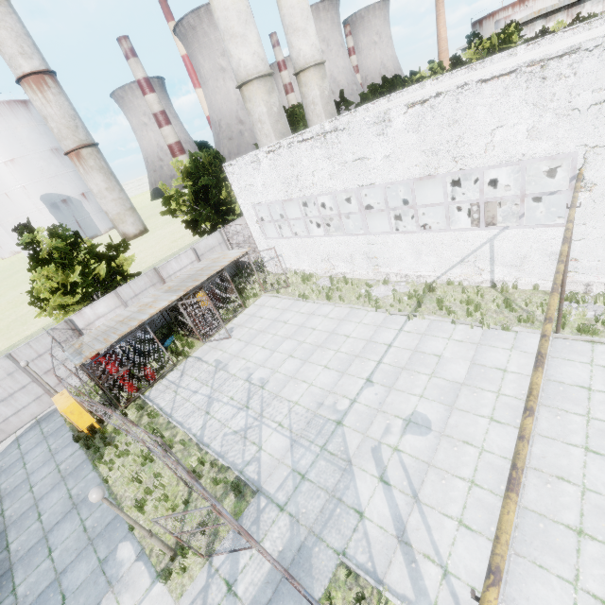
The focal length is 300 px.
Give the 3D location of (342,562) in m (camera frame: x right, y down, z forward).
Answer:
(0.93, 6.04, 7.02)

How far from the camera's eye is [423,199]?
18.1m

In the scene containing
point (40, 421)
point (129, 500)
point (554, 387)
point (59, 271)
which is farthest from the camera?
point (59, 271)

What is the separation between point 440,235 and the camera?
13.5 metres

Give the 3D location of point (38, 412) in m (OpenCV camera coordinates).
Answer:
(-14.53, 6.06, 16.64)

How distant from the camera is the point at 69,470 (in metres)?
12.4

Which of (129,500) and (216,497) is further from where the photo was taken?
(129,500)

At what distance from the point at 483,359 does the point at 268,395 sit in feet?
26.3

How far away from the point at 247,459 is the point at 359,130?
536 inches

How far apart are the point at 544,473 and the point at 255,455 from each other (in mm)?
7971

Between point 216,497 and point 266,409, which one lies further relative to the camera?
point 266,409

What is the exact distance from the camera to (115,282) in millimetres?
19656

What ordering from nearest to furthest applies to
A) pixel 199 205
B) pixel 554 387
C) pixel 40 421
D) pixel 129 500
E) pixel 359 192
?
1. pixel 554 387
2. pixel 129 500
3. pixel 359 192
4. pixel 40 421
5. pixel 199 205

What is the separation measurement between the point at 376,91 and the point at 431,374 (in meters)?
47.0

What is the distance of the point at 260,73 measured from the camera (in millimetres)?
21219

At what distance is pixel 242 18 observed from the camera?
19953mm

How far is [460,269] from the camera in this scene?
45.4ft

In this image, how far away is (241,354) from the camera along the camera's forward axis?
15.3 metres

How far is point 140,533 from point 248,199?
57.2ft

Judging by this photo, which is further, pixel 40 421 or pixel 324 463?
pixel 40 421

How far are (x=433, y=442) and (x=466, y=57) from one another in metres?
40.2

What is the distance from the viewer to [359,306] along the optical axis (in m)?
15.3

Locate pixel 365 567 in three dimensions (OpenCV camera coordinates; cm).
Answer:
(142, 598, 682)
